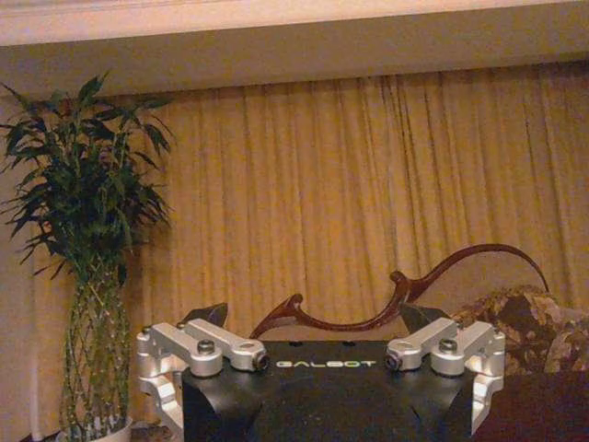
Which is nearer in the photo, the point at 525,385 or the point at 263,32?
the point at 525,385

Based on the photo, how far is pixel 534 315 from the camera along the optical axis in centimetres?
165.7

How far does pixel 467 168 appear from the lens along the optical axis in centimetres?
257.8

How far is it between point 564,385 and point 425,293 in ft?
4.163

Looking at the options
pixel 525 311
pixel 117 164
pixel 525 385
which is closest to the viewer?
pixel 525 385

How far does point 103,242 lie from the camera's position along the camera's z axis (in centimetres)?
183.5

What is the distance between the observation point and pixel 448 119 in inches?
102.94

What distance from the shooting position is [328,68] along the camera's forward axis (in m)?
2.401

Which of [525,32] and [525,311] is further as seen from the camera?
[525,32]

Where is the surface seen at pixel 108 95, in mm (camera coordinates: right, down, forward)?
(-1317, -910, 2522)

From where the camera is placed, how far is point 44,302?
2.439 metres

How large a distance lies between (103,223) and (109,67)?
99.2cm

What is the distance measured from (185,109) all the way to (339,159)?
3.816 feet

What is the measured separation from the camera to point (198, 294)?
2.497m

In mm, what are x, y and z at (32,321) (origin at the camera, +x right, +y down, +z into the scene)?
(-1782, 654, 2429)

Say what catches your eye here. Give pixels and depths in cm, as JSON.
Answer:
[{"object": "floral curved-frame sofa", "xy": [479, 295], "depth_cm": 185.3}]

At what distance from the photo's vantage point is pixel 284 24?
181.9 cm

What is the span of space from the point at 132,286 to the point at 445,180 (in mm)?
2312
